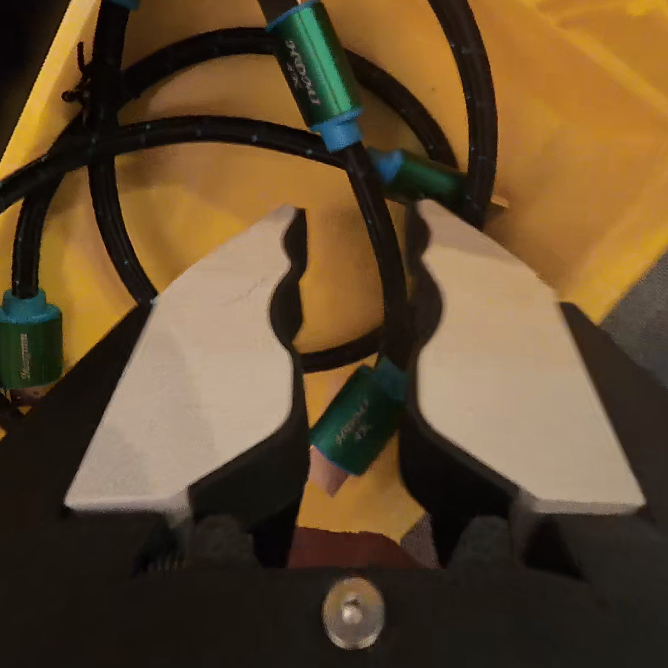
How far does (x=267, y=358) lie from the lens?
0.084 metres

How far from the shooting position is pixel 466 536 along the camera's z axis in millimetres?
62

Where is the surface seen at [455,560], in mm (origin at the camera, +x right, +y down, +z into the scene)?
(14, 24, 60)

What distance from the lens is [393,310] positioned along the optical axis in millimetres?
147

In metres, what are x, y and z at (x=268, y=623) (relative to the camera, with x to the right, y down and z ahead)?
(-0.006, 0.026, 0.053)

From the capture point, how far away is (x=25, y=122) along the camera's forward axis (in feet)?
0.466

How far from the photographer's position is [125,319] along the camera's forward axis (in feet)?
0.302

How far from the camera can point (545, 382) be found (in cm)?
7.8

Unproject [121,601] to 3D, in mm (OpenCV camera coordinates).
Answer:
(-20, 25, 56)

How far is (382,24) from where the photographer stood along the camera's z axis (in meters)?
0.132

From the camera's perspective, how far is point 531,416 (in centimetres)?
7.4

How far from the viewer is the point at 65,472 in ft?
0.232
